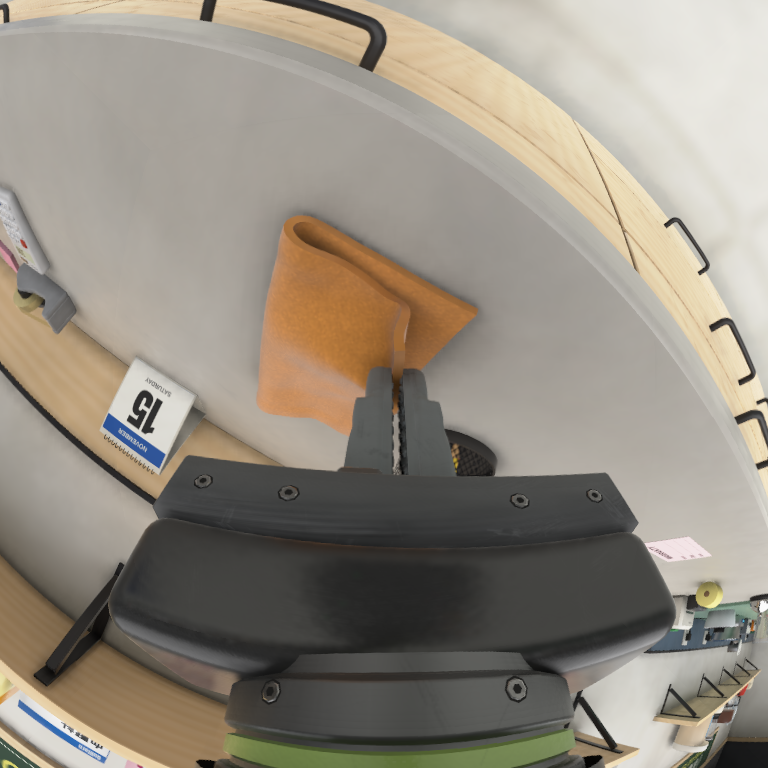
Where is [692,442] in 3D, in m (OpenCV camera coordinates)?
(0.196, 0.037, 0.155)

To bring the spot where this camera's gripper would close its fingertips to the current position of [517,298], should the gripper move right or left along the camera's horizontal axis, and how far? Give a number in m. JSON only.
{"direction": "right", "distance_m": 0.052}

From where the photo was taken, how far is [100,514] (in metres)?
0.452

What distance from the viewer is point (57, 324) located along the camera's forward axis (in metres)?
0.373

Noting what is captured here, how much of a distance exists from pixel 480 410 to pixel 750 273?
4.006ft

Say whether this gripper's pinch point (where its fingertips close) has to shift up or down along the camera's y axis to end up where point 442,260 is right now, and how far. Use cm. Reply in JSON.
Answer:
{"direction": "up", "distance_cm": 5.3}

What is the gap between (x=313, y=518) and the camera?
64 mm

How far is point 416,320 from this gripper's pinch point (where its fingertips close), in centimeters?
3.5

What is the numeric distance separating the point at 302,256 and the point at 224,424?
46.4 cm

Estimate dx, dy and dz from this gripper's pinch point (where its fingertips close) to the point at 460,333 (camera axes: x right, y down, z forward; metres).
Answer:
(0.033, -0.027, 0.007)

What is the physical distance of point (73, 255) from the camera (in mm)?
263

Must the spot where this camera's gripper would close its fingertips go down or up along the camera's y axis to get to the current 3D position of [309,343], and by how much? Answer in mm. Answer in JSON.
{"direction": "up", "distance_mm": 22}

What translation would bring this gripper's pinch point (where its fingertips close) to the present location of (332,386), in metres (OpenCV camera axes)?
(-0.040, 0.001, 0.068)

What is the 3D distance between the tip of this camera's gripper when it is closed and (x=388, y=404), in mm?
35

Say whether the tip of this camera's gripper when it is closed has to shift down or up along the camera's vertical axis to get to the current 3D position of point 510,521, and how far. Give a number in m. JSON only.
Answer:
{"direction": "down", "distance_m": 0.027}

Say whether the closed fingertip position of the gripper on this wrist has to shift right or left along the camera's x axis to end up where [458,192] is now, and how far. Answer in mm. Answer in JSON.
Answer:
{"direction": "right", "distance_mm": 22}

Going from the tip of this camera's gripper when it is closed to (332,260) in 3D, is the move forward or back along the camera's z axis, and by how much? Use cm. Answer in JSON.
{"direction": "back", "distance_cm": 2.1}

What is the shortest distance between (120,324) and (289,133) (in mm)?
405

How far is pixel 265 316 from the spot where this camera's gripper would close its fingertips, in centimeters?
8.5

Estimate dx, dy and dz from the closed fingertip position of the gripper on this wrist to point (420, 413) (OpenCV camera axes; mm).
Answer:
(8, 9, -41)
